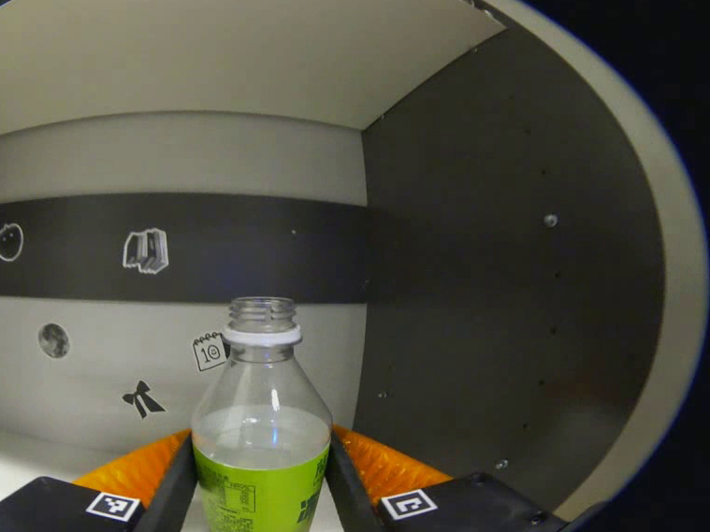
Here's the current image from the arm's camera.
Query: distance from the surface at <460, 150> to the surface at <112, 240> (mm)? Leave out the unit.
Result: 309
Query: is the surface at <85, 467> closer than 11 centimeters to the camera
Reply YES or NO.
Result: NO
